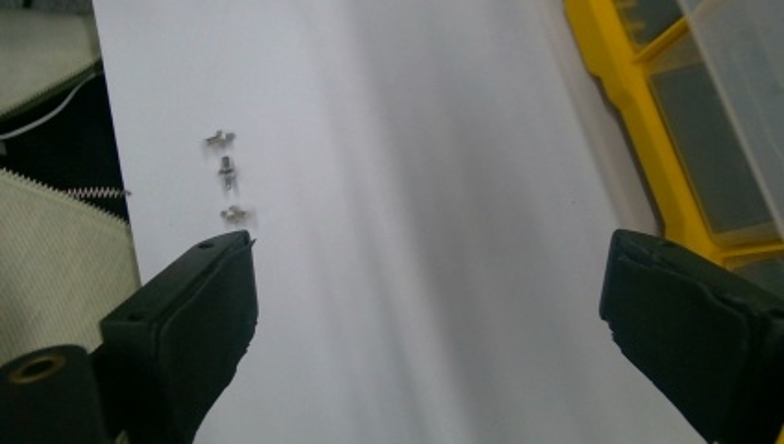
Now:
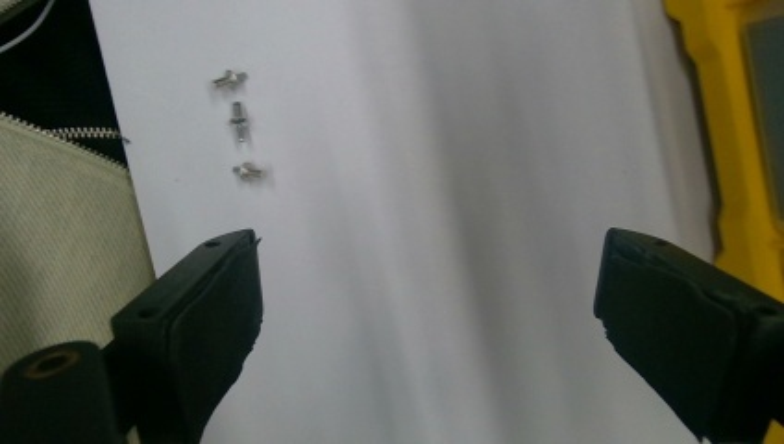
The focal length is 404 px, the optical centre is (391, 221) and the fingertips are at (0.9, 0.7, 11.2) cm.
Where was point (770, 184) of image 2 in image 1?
[698, 202]
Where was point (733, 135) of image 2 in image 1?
[659, 164]
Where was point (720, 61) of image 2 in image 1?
[636, 105]
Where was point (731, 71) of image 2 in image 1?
[646, 111]
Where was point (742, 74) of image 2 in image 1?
[656, 114]
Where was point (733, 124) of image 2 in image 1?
[657, 155]
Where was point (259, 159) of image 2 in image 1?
[244, 203]
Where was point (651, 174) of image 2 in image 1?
[598, 203]
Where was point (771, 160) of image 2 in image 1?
[694, 181]
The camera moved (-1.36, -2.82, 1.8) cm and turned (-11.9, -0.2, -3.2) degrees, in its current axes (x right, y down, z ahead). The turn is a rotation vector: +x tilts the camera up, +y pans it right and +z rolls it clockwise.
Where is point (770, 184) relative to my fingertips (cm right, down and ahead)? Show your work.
In image 1: (698, 202)
Lens distortion: small
With the camera's turn undone = (698, 202) rotated by (11.9, 0.2, 3.2) degrees = (712, 134)
Parallax in x = 712 - 770 = -58 px
Pixels from centre = 712 - 391 = 321 px
Depth = (focal length × move right - pixels from centre × move ahead) / parallax = (404 × (-1.36) - 321 × 1.8) / (-58) = (-549.44 - 577.8) / (-58) = -1127.24 / (-58) = 19.4 cm
Right of the camera ≈ 18.4 cm
Down from the camera ≈ -1.8 cm
Offset = (right, down, depth) - fingertips = (18.4, -1.8, 19.4) - (0.9, 0.7, 11.2) = (17.5, -2.5, 8.2) cm
Between the fingers? no
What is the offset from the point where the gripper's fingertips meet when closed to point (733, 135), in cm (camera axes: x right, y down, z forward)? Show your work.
In image 1: (659, 164)
Lens distortion: small
With the camera's turn undone = (659, 164) rotated by (11.9, 0.2, 3.2) degrees = (680, 91)
Parallax in x = 680 - 733 = -53 px
Pixels from centre = 680 - 391 = 289 px
Depth = (focal length × move right - pixels from centre × move ahead) / parallax = (404 × (-1.36) - 289 × 1.8) / (-53) = (-549.44 - 520.2) / (-53) = -1069.64 / (-53) = 20.2 cm
Right of the camera ≈ 17.3 cm
Down from the camera ≈ -4.3 cm
Offset = (right, down, depth) - fingertips = (17.3, -4.3, 20.2) - (0.9, 0.7, 11.2) = (16.4, -5.0, 9.0) cm
Between the fingers? no
